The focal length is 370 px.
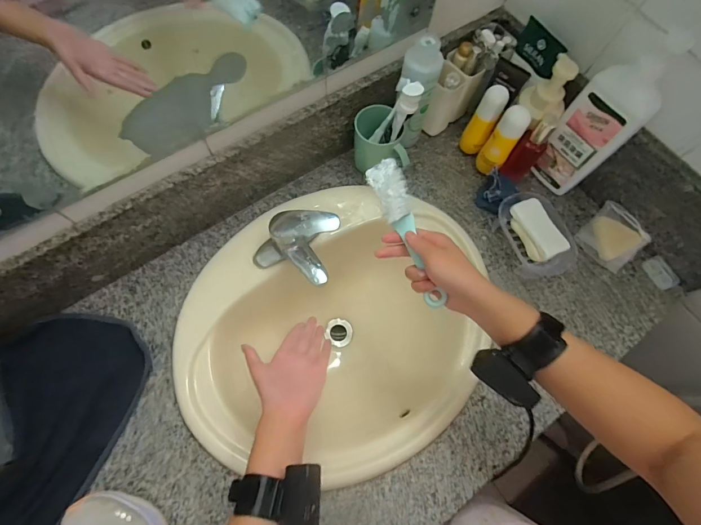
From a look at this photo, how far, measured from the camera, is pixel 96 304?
60.1cm

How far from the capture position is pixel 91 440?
0.533 metres

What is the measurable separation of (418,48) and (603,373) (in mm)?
490

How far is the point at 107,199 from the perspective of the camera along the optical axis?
51.0 centimetres

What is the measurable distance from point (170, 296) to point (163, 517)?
1.033 ft

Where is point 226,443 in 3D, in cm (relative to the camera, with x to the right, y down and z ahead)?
(-17.8, 25.9, 52.4)

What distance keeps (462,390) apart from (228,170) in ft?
1.636

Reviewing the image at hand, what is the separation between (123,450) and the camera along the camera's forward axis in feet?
1.730

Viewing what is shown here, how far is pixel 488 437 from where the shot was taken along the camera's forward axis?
55.7 centimetres

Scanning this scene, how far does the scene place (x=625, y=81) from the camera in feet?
1.670

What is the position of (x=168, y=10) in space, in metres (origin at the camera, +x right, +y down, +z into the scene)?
(-0.373, -0.517, 0.752)

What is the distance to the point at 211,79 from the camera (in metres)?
0.426

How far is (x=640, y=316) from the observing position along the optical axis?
0.630 metres

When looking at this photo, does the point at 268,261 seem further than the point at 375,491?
Yes

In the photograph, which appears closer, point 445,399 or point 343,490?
point 343,490

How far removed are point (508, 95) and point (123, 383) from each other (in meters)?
0.766

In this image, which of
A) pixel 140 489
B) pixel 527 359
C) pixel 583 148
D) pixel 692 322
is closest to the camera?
pixel 527 359

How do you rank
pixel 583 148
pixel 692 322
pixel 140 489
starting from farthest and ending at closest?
pixel 692 322 → pixel 583 148 → pixel 140 489

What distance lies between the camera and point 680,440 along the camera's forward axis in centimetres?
31.1

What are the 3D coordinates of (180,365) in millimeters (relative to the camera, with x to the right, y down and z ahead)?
(-260, 157, 560)

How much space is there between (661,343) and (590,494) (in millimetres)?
533

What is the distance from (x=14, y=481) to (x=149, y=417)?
0.174 m

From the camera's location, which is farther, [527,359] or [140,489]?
[140,489]
